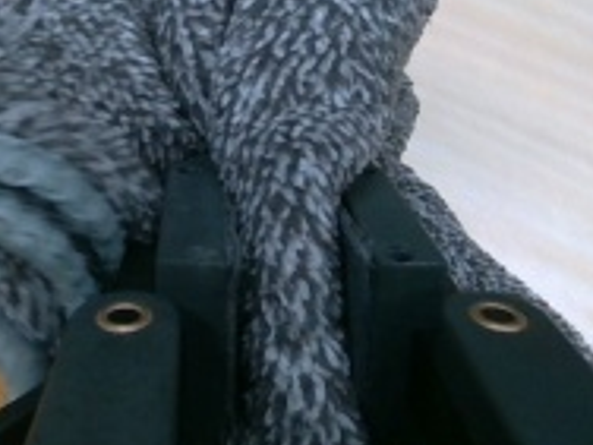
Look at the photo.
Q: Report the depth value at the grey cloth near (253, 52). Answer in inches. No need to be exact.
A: 4in
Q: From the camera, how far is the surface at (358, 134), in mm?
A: 90mm
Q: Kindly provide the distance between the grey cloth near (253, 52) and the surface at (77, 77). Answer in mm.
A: 25mm
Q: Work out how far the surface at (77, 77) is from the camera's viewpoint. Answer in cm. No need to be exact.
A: 9cm
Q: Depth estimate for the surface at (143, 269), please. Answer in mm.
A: 85mm
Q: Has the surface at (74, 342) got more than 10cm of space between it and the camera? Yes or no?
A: no
